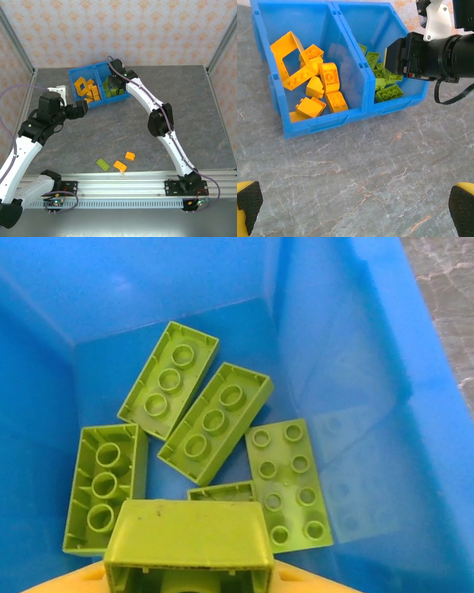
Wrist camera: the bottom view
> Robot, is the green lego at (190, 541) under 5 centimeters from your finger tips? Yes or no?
Yes
